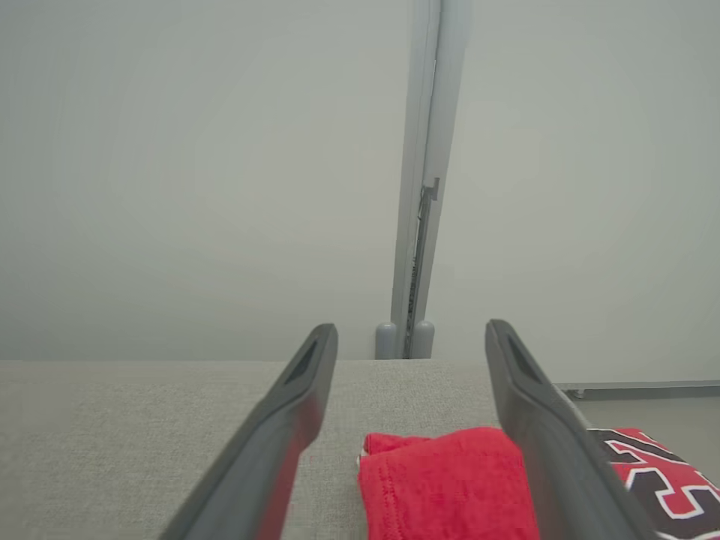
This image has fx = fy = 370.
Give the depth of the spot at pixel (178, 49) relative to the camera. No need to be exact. Maybe 0.50 metres.
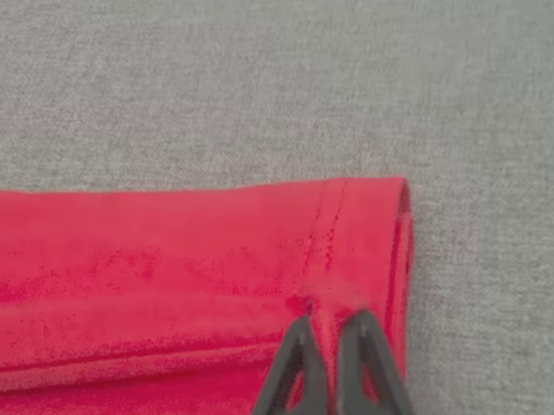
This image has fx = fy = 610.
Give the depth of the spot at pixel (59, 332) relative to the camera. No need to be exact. Maybe 0.14 metres.
